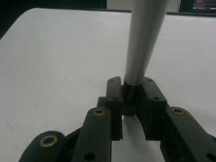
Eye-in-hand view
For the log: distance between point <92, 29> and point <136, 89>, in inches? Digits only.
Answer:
6.2
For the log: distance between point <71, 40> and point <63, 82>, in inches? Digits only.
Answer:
2.9
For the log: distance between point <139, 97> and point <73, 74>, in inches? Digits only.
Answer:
4.4
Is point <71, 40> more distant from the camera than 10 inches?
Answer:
Nope
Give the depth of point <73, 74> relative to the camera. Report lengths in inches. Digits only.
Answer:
7.3
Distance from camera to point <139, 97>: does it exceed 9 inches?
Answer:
Nope
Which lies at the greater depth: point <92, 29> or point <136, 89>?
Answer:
point <92, 29>
